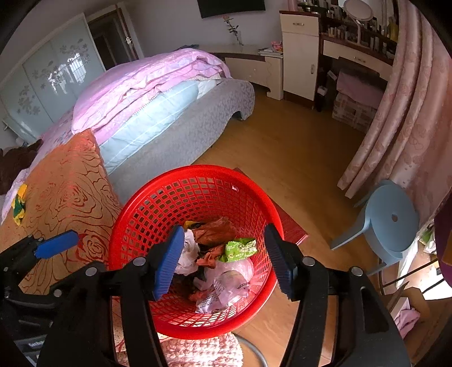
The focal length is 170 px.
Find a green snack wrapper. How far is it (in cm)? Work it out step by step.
Pixel: (240, 248)
Edge pixels: (223, 252), (256, 246)
Size in the image = sqrt((256 - 223)^2 + (252 - 246)^2) = 34 px
True size ≈ 4.6 cm
Distance = focal length * true size / size in the image = 170 * 4.6 / 34 = 23.0 cm
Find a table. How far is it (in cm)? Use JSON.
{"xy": [293, 225], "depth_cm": 33.8}
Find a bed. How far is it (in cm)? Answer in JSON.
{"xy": [158, 93], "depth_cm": 72.7}
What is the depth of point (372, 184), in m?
0.533
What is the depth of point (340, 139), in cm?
94.7
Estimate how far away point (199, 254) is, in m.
0.247
